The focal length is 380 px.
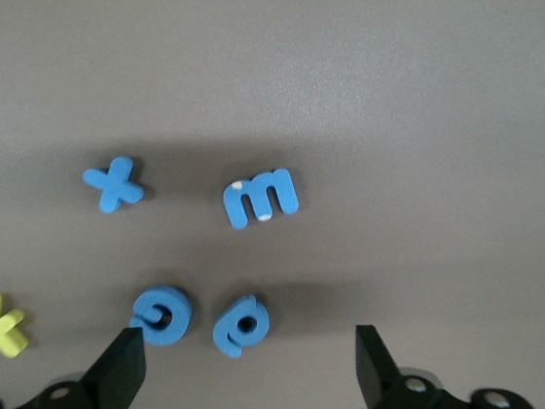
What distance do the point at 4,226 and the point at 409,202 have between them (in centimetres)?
21.7

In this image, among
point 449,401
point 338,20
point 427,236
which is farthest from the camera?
point 427,236

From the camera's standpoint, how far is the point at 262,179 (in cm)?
19.1

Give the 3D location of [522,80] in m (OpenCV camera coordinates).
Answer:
(0.127, -0.063, 0.188)

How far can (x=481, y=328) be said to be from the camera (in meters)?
0.214

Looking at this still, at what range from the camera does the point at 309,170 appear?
19.7 cm

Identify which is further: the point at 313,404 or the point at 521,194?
the point at 313,404

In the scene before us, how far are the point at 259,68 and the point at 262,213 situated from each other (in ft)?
0.239

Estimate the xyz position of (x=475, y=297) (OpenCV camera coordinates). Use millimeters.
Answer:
(114, 52, 210)

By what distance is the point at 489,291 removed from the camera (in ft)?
0.688

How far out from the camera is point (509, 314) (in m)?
0.212

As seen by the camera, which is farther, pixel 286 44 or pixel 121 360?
pixel 286 44

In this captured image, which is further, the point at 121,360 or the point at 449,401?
the point at 121,360

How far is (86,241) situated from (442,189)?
0.193 meters

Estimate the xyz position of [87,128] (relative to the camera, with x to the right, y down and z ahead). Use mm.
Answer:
(-95, -39, 192)

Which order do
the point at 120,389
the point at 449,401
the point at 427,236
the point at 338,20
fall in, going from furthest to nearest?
the point at 427,236
the point at 338,20
the point at 120,389
the point at 449,401

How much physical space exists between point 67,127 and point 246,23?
0.105 m

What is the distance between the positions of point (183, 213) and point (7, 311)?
4.55 inches

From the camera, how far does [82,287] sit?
20.8cm

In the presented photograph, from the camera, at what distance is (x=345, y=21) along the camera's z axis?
0.600 feet

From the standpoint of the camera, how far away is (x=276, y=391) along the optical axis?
0.221 m

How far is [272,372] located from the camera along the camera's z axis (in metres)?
0.219

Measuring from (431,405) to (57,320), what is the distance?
199 millimetres
